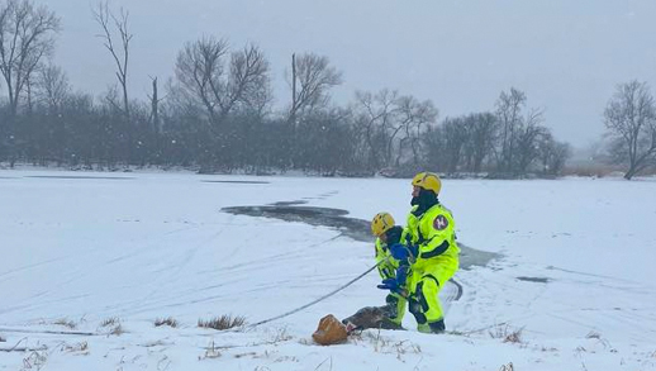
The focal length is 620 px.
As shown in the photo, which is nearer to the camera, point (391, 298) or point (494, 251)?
point (391, 298)

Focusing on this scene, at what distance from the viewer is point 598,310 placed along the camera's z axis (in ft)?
30.8

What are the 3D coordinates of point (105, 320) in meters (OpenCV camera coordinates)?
(-2.51, 1.53, 7.14)

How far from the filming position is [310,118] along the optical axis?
194 ft

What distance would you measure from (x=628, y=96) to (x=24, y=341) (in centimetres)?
7642

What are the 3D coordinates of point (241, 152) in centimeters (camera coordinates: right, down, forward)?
(-761, -290, 5515)

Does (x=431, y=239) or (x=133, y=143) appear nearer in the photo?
(x=431, y=239)

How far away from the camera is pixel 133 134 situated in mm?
54547

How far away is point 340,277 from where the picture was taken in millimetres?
11503

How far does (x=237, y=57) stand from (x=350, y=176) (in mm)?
17711

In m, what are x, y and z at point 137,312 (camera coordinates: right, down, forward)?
(-2.71, 1.80, 8.99)

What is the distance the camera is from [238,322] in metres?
7.19

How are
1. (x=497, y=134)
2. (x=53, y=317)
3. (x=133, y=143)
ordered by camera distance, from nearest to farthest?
1. (x=53, y=317)
2. (x=133, y=143)
3. (x=497, y=134)

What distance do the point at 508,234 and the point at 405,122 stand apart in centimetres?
5790

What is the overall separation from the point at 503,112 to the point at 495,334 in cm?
7050

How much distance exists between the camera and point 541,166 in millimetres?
67772

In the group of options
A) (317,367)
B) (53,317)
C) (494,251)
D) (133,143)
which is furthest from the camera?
(133,143)

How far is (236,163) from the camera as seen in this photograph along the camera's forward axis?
55.4 meters

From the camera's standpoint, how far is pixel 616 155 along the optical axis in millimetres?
69465

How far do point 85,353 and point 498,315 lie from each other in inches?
240

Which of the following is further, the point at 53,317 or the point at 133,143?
the point at 133,143

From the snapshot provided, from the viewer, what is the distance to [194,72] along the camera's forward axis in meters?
63.0

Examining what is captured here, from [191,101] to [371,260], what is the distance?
176ft
